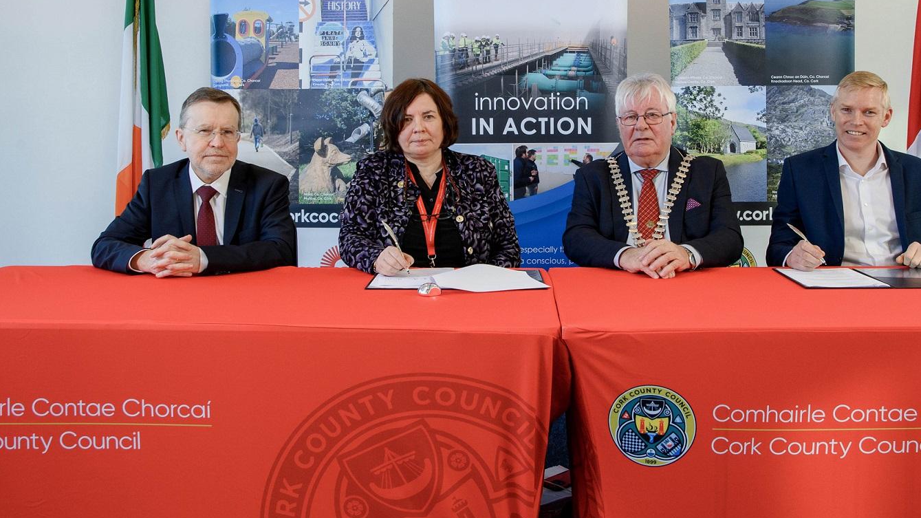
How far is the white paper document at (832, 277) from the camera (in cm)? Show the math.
Edge pixels: (775, 269), (888, 287)
Real span ≈ 32.0 cm
Span in pixels = √((888 − 775)² + (287 − 269)²) = 114 px
Focal length ≈ 680 px
Distance = focal length × real span / span in pixels = 680 × 32.0 / 114 = 190.9 cm
